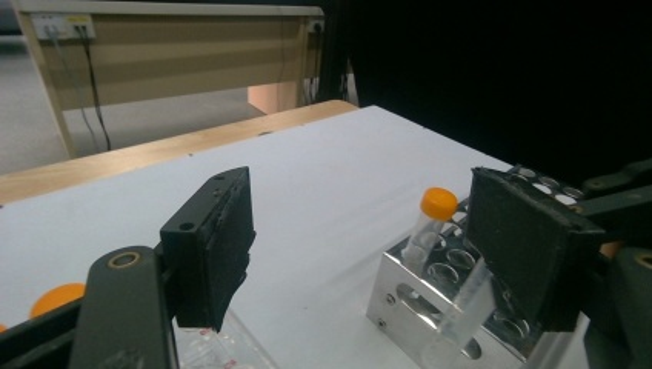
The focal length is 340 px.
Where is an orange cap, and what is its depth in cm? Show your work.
Location: (437, 202)
Opposite edges: (423, 198), (455, 209)
Apparent size = √((455 − 423)² + (209 − 198)²) = 34 px
True size ≈ 2.0 cm
Depth = focal length × true size ÷ apparent size = 340 × 2.0 ÷ 34 = 20.0 cm
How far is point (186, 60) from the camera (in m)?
1.495
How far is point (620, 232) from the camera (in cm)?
15.3
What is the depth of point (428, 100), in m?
1.289
